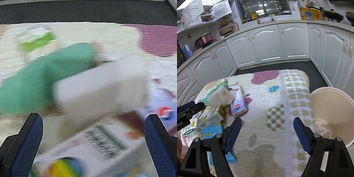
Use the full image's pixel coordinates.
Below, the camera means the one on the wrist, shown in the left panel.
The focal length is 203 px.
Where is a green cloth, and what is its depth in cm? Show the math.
Position in the image: (43, 81)
Endpoints: (35, 58), (54, 97)
Size in the image = sqrt((54 - 35)^2 + (97 - 58)^2) = 43 px
Actual size ≈ 4.9 cm
Depth = focal length * actual size / size in the image = 203 * 4.9 / 43 = 23.1 cm
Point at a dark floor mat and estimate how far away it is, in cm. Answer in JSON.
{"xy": [79, 12], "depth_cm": 133.1}
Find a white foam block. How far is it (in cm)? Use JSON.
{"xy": [101, 90], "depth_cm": 18.0}
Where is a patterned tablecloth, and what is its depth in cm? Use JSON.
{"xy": [165, 65], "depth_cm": 29.4}
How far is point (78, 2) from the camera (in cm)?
143.2
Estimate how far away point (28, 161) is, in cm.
8.8
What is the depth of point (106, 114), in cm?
20.3
